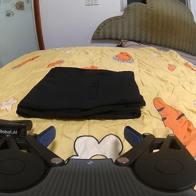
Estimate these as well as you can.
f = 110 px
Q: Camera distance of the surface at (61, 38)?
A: 1328 millimeters.
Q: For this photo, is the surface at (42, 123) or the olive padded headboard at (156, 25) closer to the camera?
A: The surface at (42, 123).
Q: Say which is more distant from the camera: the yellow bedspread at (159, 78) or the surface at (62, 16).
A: The surface at (62, 16).
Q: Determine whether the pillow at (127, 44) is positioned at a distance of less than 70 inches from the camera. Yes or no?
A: Yes.
